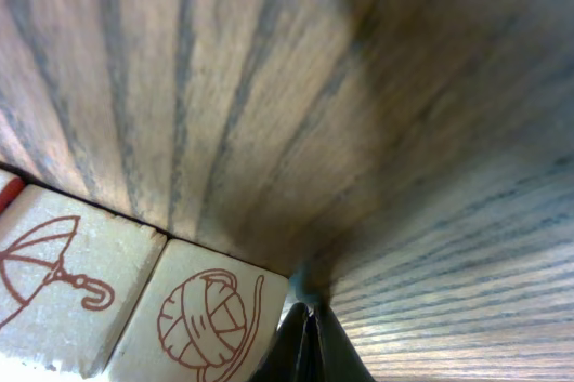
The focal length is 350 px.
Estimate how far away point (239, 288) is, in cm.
8.0
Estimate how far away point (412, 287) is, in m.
0.070
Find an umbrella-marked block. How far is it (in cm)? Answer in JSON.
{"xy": [59, 263], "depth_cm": 7.3}
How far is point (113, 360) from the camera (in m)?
0.073
